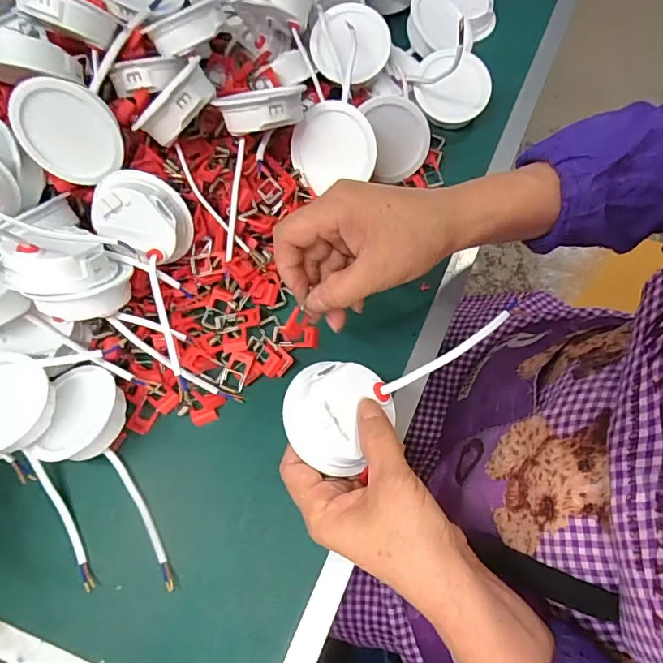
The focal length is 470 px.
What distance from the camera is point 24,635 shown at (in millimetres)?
325

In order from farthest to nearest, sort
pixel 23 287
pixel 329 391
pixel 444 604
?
pixel 23 287
pixel 329 391
pixel 444 604

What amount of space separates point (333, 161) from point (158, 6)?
0.619 feet

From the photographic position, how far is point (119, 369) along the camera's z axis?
0.38 metres

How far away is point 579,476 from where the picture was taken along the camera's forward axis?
0.934 feet

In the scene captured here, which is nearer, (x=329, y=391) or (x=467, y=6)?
(x=329, y=391)

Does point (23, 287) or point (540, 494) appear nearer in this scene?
point (540, 494)

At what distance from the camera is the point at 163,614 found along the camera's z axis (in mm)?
320

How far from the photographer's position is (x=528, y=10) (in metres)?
0.56

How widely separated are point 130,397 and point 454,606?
286 millimetres

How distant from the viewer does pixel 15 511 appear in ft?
1.16

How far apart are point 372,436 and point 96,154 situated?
0.31m

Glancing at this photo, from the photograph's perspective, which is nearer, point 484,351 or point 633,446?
point 633,446

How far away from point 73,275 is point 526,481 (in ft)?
1.15

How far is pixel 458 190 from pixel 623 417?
0.17 metres

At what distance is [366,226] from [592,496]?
0.723 feet

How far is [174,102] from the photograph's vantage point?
14.83 inches

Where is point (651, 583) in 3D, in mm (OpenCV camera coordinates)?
(150, 119, 192)

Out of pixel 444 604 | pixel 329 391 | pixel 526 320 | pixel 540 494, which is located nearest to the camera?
pixel 444 604

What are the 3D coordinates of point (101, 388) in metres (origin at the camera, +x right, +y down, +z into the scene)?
(-0.164, 0.046, 0.369)

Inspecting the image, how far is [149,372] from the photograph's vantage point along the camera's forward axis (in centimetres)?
38.7

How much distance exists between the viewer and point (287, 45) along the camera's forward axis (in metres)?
0.51

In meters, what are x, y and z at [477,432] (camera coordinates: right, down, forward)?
(0.134, 0.093, 0.407)
